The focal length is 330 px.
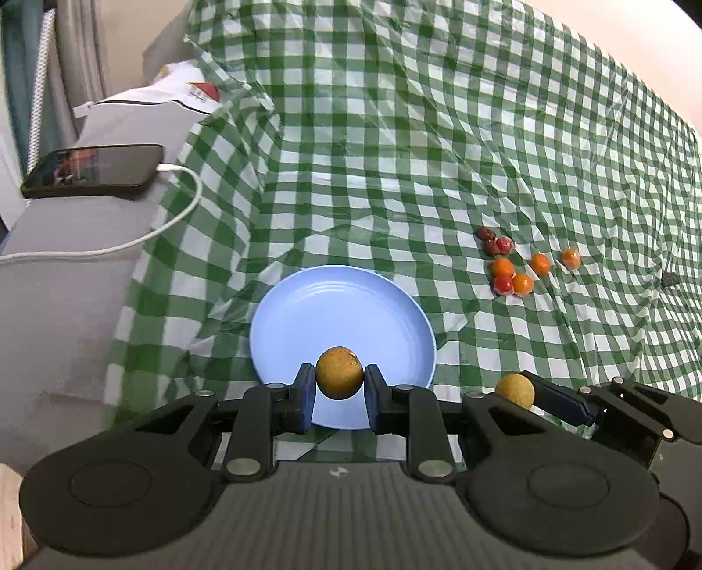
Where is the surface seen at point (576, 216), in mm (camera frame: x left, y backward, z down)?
(-526, -579, -171)

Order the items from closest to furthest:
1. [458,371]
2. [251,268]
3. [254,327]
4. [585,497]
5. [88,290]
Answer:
[585,497] → [88,290] → [254,327] → [458,371] → [251,268]

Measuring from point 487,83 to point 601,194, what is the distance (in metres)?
0.392

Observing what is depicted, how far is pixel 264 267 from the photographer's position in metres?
0.404

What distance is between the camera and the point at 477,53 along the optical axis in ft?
1.619

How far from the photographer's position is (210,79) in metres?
0.416

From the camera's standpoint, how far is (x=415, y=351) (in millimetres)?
358

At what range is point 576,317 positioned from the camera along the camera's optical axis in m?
0.441

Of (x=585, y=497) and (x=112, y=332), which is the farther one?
(x=112, y=332)

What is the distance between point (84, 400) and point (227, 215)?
0.887 feet

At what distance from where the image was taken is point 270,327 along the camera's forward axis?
1.119 ft

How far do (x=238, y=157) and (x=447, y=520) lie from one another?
465mm

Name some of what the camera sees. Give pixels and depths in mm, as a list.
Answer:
- brownish-yellow round fruit (339, 373): 137 mm
- phone (94, 170): 232 mm
- blue plate (307, 316): 366 mm
- green checked cloth (417, 154): 572 mm

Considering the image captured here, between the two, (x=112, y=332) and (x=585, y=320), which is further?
(x=585, y=320)

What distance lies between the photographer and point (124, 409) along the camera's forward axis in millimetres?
162

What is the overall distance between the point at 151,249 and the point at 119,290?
2.23 inches

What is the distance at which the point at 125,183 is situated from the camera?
23.4 centimetres

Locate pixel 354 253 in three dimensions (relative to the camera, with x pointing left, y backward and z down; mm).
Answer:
(-17, -449, -54)
